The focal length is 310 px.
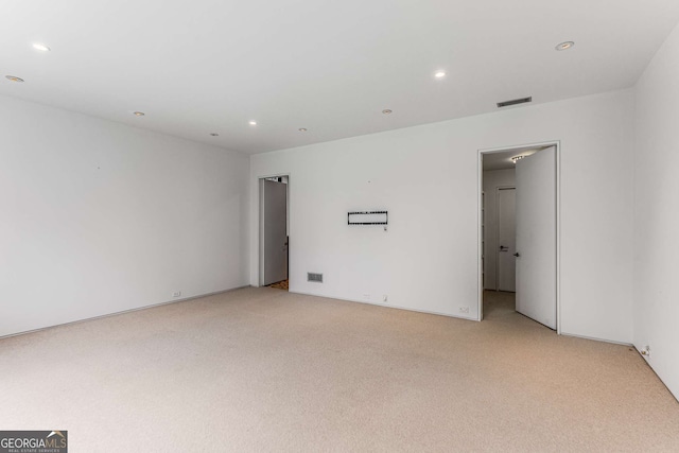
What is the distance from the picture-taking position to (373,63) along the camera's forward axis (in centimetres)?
302

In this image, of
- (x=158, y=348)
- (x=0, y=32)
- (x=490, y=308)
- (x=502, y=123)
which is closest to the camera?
(x=0, y=32)

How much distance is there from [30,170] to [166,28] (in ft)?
10.0

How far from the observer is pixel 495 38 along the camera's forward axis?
261cm

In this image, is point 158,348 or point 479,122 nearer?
point 158,348

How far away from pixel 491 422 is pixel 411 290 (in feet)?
9.39

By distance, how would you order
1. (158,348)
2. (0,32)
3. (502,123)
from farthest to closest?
1. (502,123)
2. (158,348)
3. (0,32)

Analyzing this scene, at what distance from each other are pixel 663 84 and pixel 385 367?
11.6 ft

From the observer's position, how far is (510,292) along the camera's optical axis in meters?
6.42

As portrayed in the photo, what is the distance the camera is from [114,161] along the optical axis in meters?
4.76

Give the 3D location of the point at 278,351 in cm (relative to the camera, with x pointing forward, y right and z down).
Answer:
(338, -66, 135)

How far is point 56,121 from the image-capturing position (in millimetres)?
4184

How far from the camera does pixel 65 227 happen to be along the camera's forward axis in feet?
14.0

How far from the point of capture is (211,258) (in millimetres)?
6172

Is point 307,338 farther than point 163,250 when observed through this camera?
No

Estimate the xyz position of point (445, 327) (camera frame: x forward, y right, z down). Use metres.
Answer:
(4.18, 1.41, 1.34)

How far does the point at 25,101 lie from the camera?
155 inches

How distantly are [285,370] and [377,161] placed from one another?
362cm

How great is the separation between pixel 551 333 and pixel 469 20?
12.1 ft

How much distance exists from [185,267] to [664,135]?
6.57 metres

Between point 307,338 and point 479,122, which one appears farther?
point 479,122

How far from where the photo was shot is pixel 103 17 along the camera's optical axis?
2346 mm

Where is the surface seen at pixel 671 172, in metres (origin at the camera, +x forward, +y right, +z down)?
(2.59, 2.74, -0.45)
